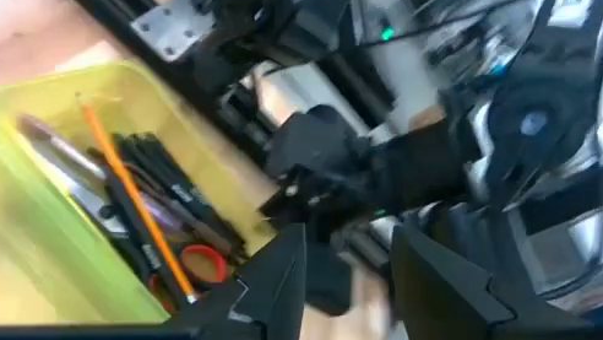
Operator: If you measured straight from point x=541, y=53 to point x=305, y=11 with a ruler, what would you get? Round it. Don't use digits.
Robot: eighteen centimetres
Operator: If you measured straight from point x=340, y=239 to point x=517, y=182 with a ruler, what would you get? Round it. Don't use digits.
Robot: fourteen centimetres
Operator: If you measured straight from point x=85, y=306 to point x=554, y=219 with a ruler, what would you get? Round it. Don't use digits.
Robot: forty-seven centimetres
Operator: Depth of point x=554, y=219 from the viewer? Round it. Don't use digits.
Robot: forty-four centimetres
Operator: Along the optical axis, what's the offset from point x=517, y=182 to point x=305, y=11? Round it. Don't use digits.
Robot: nine centimetres
Operator: What's the range from the camera to point x=528, y=209? Round it. Don't use digits.
Robot: forty-five centimetres
Operator: Can you tell how far point x=340, y=239 is from the camera? Round it. Don't use digits.
Robot: thirty-two centimetres
